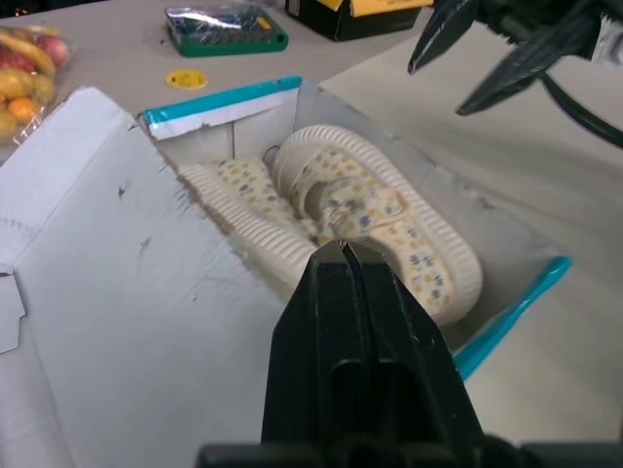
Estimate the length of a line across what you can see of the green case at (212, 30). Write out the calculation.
Physical size ≈ 14.7 cm
Opposite edges: (169, 33), (279, 27)
Size in pixels = √((279 − 169)² + (33 − 27)²) = 110 px
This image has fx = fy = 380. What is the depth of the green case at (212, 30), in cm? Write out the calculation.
Depth = focal length × physical size / size in pixels = 380 × 14.7 / 110 = 50.8 cm
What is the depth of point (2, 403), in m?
0.195
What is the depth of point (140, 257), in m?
0.190
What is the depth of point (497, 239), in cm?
21.5
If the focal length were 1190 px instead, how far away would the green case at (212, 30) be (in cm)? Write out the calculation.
Depth = focal length × physical size / size in pixels = 1190 × 14.7 / 110 = 159.0 cm
